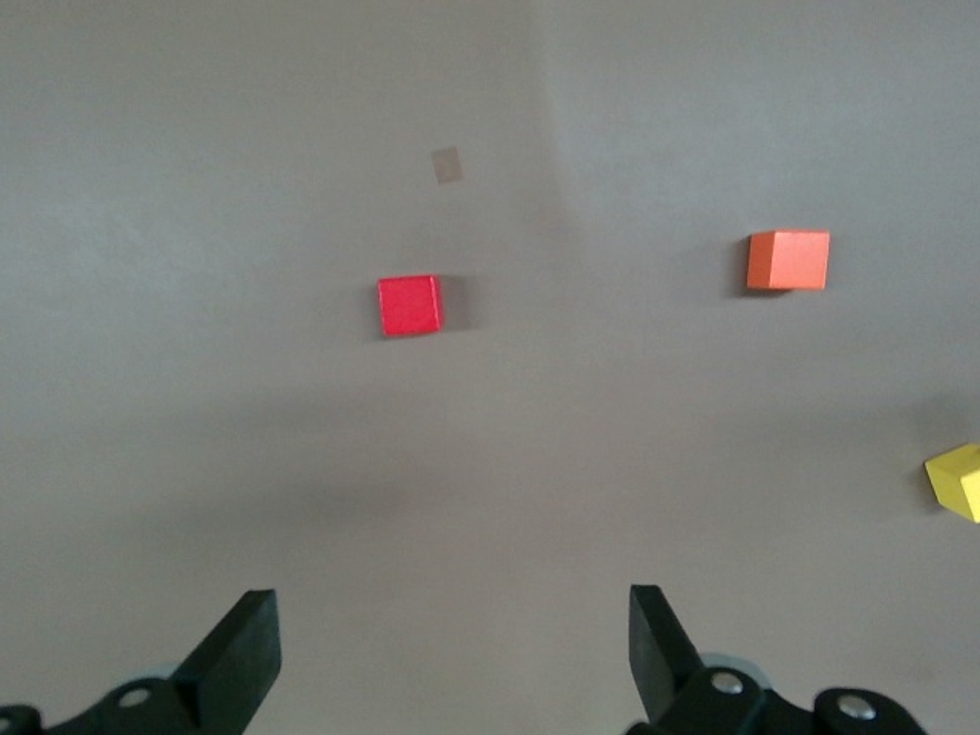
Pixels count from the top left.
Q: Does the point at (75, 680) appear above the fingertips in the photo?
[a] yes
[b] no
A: [b]
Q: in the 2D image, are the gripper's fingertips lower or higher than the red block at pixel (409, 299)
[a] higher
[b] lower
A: [b]
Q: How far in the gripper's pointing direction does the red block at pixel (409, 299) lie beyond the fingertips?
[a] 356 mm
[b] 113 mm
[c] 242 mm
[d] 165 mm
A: [a]
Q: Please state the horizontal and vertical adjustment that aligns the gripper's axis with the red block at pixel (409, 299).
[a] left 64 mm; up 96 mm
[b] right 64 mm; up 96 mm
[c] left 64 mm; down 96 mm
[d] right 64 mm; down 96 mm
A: [a]
